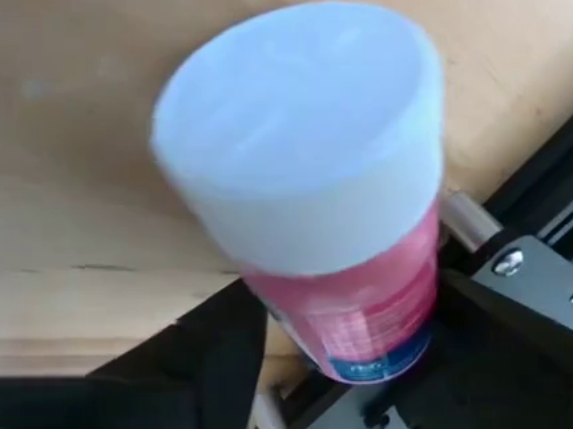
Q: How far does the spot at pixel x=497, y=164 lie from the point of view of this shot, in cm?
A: about 12.9 centimetres
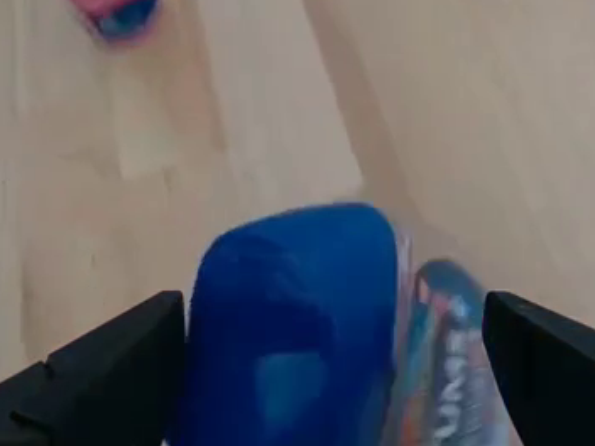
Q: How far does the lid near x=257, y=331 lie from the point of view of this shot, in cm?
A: about 9.1 centimetres
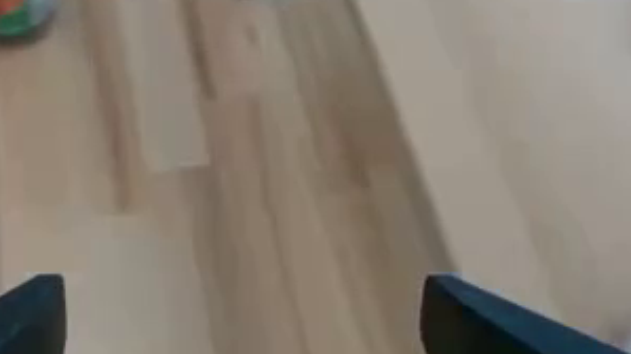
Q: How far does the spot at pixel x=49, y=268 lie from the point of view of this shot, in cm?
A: about 37.4 centimetres
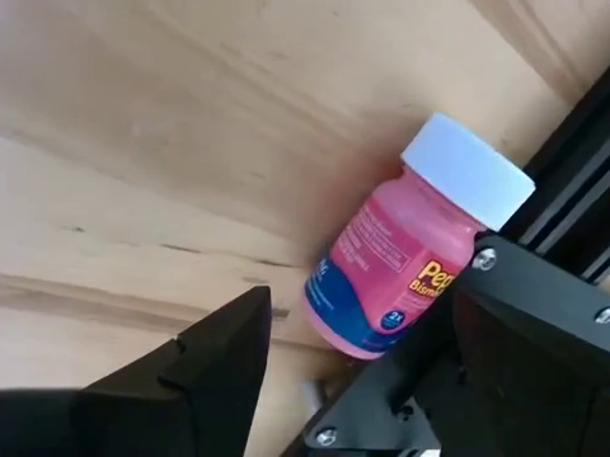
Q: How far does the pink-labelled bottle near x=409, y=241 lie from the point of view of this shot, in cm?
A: about 12.1 centimetres
